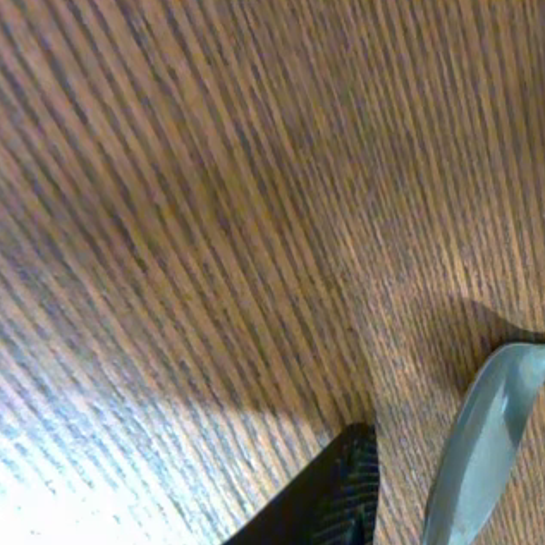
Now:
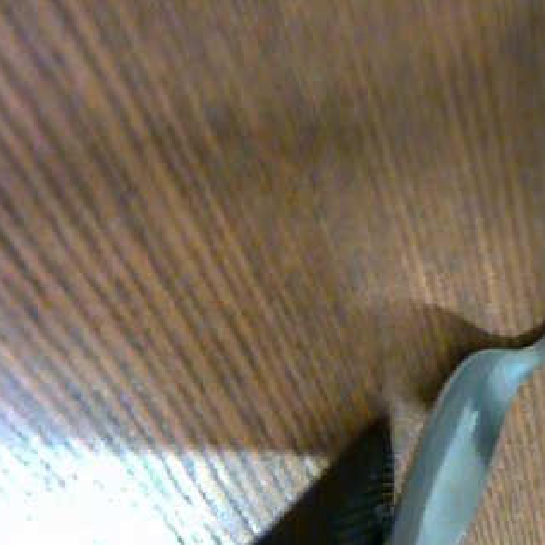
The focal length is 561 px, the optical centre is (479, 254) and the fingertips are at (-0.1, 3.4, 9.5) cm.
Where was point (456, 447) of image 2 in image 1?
[487, 433]
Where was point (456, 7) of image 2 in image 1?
[496, 32]
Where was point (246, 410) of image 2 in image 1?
[302, 385]
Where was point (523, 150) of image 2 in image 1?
out of view
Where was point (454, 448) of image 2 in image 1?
[485, 433]
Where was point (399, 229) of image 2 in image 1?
[441, 228]
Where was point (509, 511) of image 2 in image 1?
[533, 501]
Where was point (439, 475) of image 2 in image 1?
[471, 457]
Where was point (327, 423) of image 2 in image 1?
[371, 403]
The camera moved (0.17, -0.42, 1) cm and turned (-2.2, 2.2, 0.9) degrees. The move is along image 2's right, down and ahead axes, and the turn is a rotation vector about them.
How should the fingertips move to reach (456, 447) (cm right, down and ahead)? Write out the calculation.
Match in image 1: (487, 433)
Lens distortion: small
Without the rotation = (487, 433) rotated by (2.2, -2.2, -0.9) degrees = (468, 410)
Shift in y = 410 - 447 = -37 px
Pixels from centre = 410 - 254 = 156 px
Depth = (focal length × move down - pixels from centre × move ahead) / shift = (561 × (-0.42) - 156 × 1) / (-37) = (-235.62 - 156) / (-37) = -391.62 / (-37) = 10.6 cm
Right of the camera = (x - centre x) × depth / focal length = (456 - 479) × 10.6 / 561 = -0.4 cm
Down from the camera = (y - centre y) × depth / focal length = (447 - 254) × 10.6 / 561 = 3.6 cm
Offset = (right, down, depth) - fingertips = (-0.4, 3.6, 10.6) - (-0.1, 3.4, 9.5) = (-0.3, 0.2, 1.1) cm
Between the fingers? maybe
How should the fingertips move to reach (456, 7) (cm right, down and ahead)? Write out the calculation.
Match in image 1: (496, 32)
Lens distortion: small
Without the rotation = (496, 32) rotated by (2.2, -2.2, -0.9) degrees = (471, 7)
Shift in x = 471 - 456 = 15 px
Pixels from centre = 471 - 479 = -8 px
Depth = (focal length × move right - pixels from centre × move ahead) / shift = (561 × 0.17 - (-8) × 1) / 15 = (95.37 - (-8)) / 15 = 103.37 / 15 = 6.9 cm
Right of the camera = (x - centre x) × depth / focal length = (456 - 479) × 6.9 / 561 = -0.3 cm
Down from the camera = (y - centre y) × depth / focal length = (7 - 254) × 6.9 / 561 = -3.0 cm
Offset = (right, down, depth) - fingertips = (-0.3, -3.0, 6.9) - (-0.1, 3.4, 9.5) = (-0.2, -6.4, -2.6) cm
Between the fingers? no
